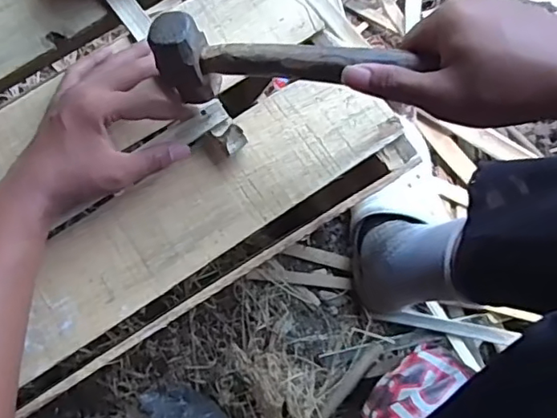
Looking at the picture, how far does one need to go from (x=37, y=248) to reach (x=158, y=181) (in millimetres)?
121

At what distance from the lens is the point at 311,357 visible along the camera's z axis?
80.6 centimetres

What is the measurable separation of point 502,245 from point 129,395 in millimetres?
493

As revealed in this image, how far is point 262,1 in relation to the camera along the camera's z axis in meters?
0.496

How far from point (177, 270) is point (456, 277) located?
1.049 ft

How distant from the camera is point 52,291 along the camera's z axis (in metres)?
0.439

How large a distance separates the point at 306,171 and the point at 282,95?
7.1cm

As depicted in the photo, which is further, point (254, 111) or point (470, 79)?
point (254, 111)

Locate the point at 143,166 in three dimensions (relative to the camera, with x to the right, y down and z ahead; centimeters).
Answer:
(-11.0, -3.4, 42.5)

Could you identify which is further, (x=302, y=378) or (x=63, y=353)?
(x=302, y=378)

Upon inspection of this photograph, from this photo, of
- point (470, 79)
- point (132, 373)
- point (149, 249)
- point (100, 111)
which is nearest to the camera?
point (470, 79)

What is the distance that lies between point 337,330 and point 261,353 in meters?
0.121

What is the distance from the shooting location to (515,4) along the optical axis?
1.106 feet

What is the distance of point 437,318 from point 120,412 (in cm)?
45.2

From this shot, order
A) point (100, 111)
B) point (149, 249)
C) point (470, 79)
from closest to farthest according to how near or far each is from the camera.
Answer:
point (470, 79) → point (100, 111) → point (149, 249)

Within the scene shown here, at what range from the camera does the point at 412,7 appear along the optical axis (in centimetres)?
80.3

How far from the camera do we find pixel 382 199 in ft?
2.609

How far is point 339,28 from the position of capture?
813 mm

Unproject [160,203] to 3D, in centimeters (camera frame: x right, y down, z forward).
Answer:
(-10.3, -0.5, 46.3)

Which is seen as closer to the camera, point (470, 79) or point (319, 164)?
point (470, 79)

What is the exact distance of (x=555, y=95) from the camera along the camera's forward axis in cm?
31.3

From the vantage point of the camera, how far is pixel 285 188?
475 mm

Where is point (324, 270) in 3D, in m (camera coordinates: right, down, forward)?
(0.059, 0.087, 0.829)
